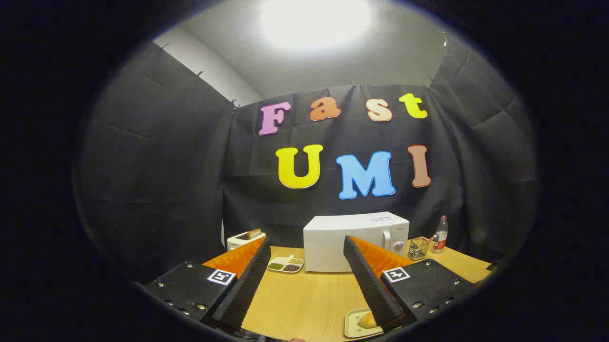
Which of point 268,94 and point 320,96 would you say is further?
point 268,94

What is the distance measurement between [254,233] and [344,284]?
442 millimetres

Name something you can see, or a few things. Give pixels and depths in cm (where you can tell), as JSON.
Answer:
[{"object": "wooden table", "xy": [309, 299]}, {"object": "microwave", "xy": [330, 244], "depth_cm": 50.0}, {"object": "toaster", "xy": [243, 238], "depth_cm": 57.3}, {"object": "small tray", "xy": [356, 324]}]

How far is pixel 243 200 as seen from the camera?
3.159 feet

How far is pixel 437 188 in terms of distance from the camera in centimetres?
72.0

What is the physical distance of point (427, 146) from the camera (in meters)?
0.781

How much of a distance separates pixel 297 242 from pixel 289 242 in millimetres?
49

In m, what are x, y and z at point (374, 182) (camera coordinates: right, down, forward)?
(0.380, 0.033, 0.846)

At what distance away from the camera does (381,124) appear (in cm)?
88.7

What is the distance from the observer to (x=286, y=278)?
466 mm

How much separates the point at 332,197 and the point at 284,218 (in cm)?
32.7

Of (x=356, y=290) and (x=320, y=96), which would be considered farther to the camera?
(x=320, y=96)

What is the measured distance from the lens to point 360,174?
2.861 ft

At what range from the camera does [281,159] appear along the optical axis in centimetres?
99.3

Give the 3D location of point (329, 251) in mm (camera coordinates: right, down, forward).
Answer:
(76, 308, 499)

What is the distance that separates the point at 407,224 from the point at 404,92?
112.1 centimetres

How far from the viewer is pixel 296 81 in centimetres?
195.8

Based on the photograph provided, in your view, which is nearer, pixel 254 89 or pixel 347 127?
pixel 347 127
